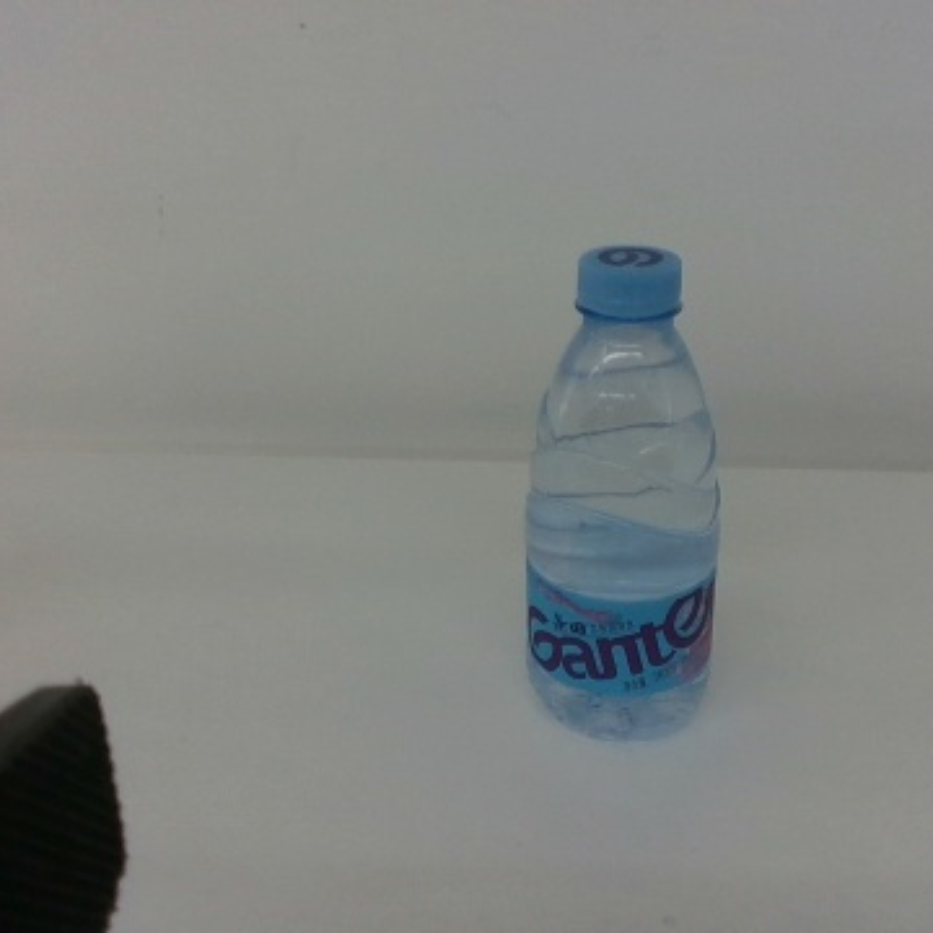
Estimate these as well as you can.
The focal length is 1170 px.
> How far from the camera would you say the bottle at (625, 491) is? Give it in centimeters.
34.8 cm.
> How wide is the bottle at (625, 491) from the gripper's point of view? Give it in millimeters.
59 mm.
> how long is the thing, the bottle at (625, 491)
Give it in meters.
0.160 m.
